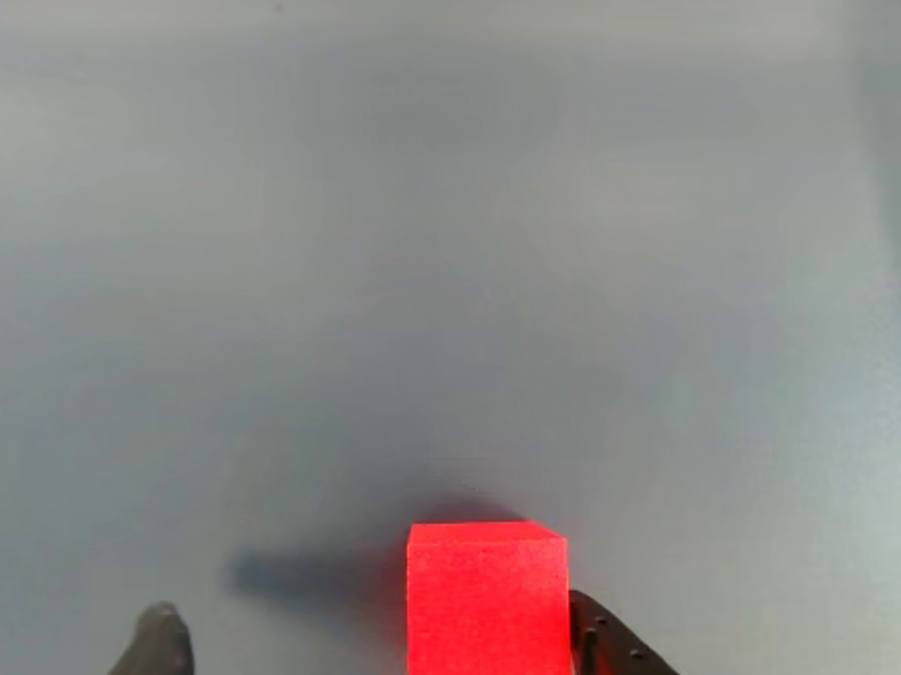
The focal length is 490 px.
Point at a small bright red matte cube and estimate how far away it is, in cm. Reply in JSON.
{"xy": [474, 669], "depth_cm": 10.5}
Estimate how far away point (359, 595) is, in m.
0.133
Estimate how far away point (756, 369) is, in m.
0.144
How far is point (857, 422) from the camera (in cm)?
14.4
